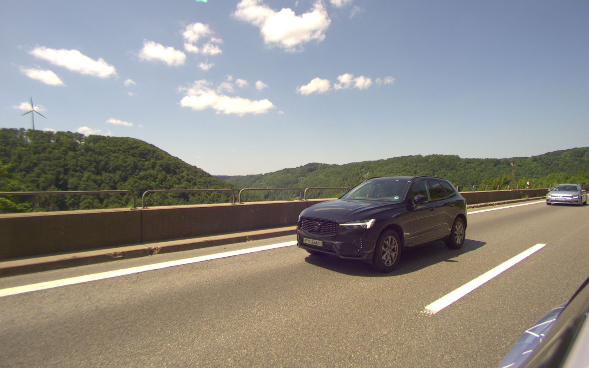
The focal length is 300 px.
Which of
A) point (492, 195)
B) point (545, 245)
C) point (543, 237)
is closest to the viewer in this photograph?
point (545, 245)

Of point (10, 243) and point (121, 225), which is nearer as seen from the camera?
point (10, 243)

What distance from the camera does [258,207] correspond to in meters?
8.60

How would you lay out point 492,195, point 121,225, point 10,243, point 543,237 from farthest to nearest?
point 492,195 > point 543,237 > point 121,225 > point 10,243

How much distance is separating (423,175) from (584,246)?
4.16m

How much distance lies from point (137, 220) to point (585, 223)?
14.5 meters

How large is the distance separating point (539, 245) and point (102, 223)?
9.73 metres

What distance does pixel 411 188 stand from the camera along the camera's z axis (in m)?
6.06

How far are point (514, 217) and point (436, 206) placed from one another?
28.7 ft

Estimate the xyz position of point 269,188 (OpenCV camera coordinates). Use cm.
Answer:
(-64, 24, 910)

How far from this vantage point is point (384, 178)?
22.4ft

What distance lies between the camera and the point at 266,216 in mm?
8759

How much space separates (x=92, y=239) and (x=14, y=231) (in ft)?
3.86

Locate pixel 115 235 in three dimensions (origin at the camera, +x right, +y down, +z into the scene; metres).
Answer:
(-3.62, 1.10, 6.29)

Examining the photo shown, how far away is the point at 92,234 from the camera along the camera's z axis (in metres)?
6.03

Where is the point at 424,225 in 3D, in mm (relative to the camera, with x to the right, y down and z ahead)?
(2511, 807, 5714)

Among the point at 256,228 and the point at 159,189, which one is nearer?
the point at 159,189

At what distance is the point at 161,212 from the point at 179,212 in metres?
0.40

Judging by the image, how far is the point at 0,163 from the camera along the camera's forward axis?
36.5 ft

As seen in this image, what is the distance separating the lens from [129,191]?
21.9ft

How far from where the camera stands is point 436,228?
6.19 metres

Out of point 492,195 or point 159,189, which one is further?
point 492,195

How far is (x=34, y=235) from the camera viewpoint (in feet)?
17.9
